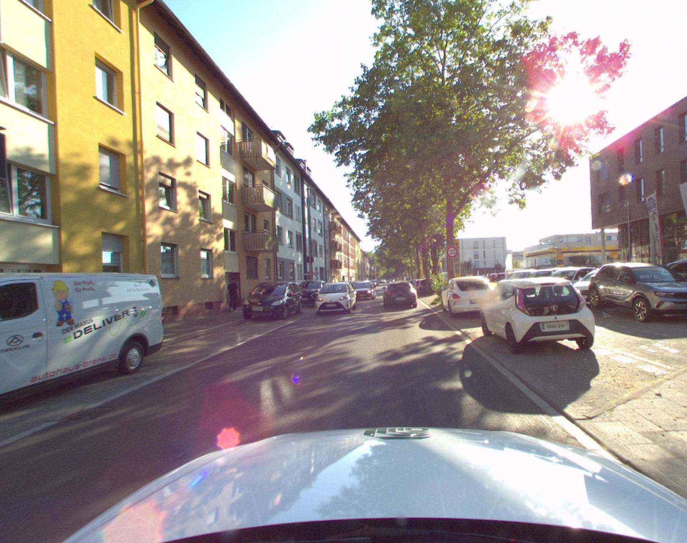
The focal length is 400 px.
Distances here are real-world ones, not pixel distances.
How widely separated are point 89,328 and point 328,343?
5088 mm

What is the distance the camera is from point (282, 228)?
33.9 m

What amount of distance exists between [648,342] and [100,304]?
10445 millimetres

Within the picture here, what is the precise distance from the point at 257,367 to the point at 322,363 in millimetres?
1303

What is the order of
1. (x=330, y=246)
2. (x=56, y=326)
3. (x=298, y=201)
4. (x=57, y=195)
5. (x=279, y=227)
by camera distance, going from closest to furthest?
1. (x=56, y=326)
2. (x=57, y=195)
3. (x=279, y=227)
4. (x=298, y=201)
5. (x=330, y=246)

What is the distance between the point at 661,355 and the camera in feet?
20.6

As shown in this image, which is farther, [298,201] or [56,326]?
[298,201]

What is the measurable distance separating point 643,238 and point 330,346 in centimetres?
3333

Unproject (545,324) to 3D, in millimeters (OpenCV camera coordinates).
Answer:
(3953, 1014, 7278)

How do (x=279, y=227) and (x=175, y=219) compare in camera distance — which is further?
(x=279, y=227)

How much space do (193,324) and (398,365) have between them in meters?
12.0

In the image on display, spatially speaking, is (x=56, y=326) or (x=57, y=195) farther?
(x=57, y=195)

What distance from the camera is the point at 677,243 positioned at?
28054mm

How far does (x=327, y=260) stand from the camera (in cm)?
5488

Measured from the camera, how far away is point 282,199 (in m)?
34.0

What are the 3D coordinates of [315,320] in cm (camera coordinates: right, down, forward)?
(-112, 209, 1724)

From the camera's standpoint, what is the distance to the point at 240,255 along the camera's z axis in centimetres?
2470

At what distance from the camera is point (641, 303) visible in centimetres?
1009

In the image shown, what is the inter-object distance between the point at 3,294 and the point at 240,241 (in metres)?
19.3

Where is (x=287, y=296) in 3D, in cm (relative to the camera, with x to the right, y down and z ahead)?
(-241, 114, 1808)

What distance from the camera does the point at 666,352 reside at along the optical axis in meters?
6.50

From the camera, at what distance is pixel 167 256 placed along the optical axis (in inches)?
753

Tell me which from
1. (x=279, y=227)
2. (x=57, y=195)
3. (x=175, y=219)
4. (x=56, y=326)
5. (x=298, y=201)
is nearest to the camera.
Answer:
(x=56, y=326)
